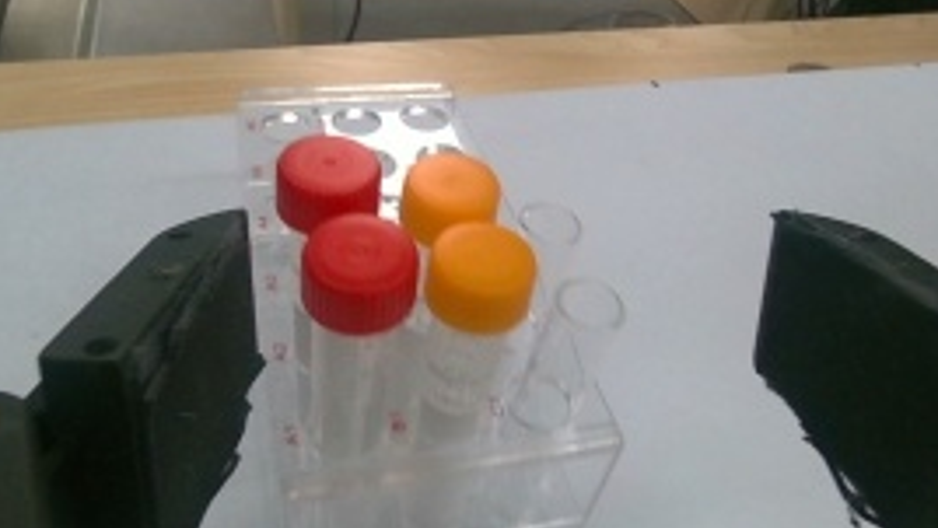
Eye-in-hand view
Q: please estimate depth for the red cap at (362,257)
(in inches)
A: Close to 5.3 inches.
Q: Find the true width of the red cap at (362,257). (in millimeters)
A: Approximately 20 millimeters.
